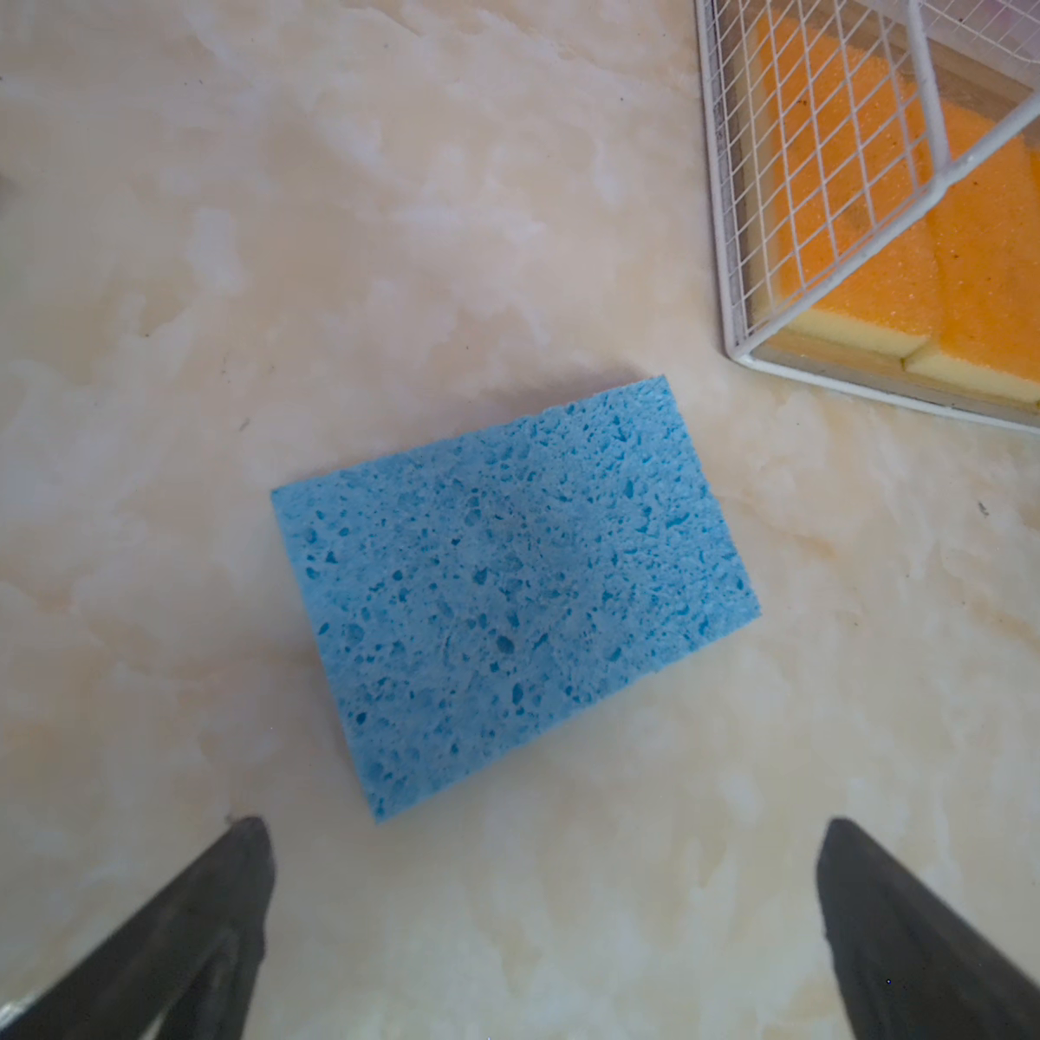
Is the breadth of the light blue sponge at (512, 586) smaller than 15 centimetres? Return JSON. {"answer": true}
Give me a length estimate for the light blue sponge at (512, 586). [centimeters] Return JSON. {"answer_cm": 11.9}
